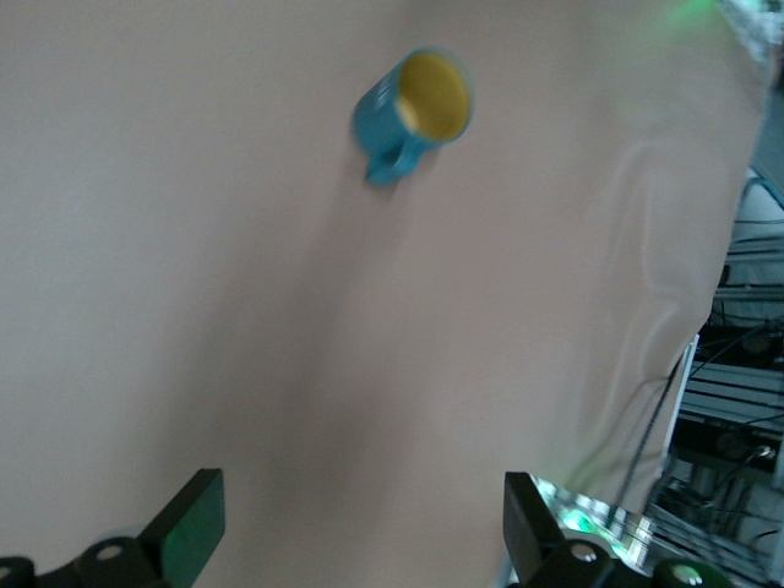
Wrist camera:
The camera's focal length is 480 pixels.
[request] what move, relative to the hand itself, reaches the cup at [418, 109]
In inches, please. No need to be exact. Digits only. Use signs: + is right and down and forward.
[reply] [+1, -9, +13]
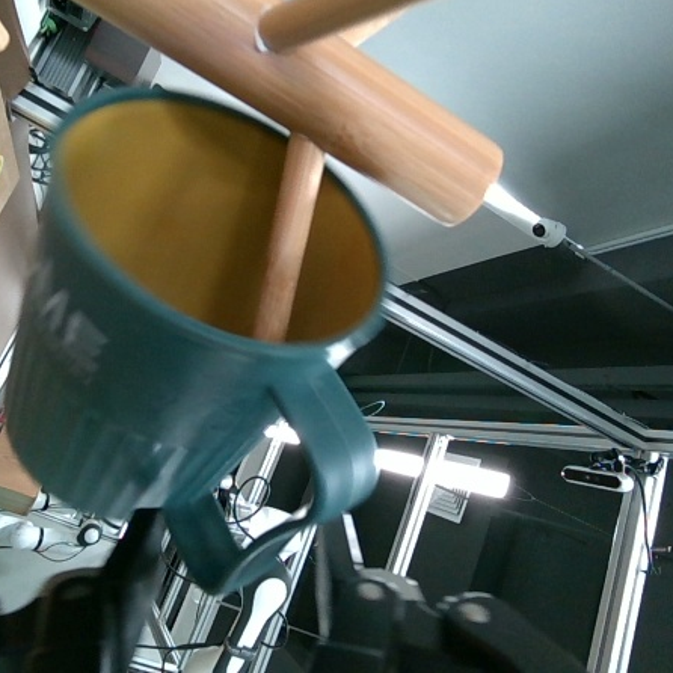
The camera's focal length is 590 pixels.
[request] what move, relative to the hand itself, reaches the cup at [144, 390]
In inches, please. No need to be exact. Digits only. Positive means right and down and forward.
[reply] [-1, -2, -2]
